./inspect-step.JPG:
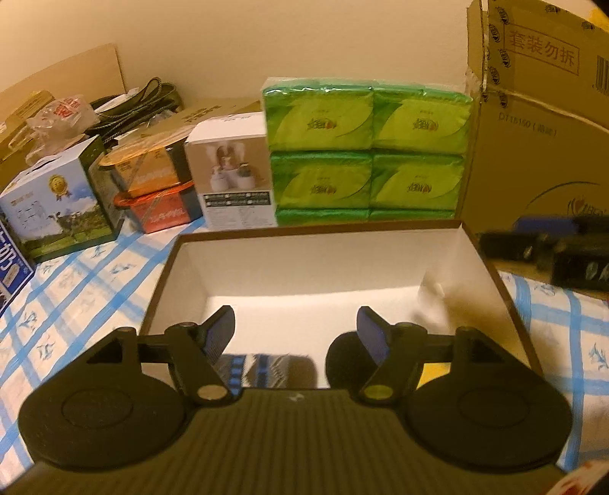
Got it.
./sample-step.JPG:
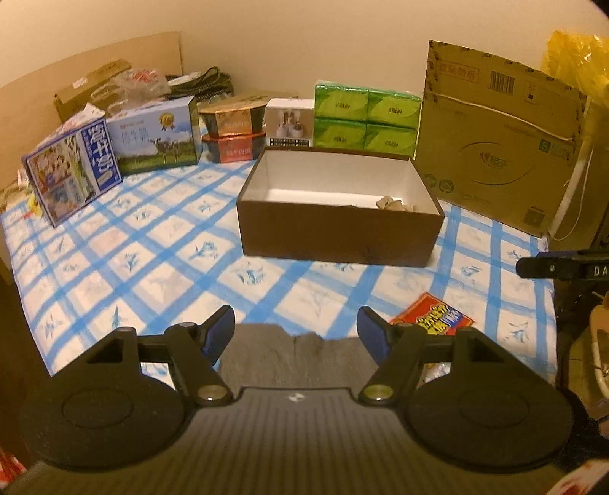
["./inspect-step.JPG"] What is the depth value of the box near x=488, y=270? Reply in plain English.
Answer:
Approximately 24.3 cm.
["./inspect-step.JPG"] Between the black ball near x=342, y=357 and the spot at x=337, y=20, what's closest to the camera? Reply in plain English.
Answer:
The black ball near x=342, y=357 is closest.
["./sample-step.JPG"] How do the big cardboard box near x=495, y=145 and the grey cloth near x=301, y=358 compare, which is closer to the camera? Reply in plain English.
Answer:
The grey cloth is closest.
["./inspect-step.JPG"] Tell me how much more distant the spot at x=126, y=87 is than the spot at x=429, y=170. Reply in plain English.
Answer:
I'd say 86.3 cm.
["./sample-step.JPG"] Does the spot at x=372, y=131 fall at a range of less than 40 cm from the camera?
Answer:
no
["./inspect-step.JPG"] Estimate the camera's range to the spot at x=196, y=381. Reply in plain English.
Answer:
Close to 6.4 cm.
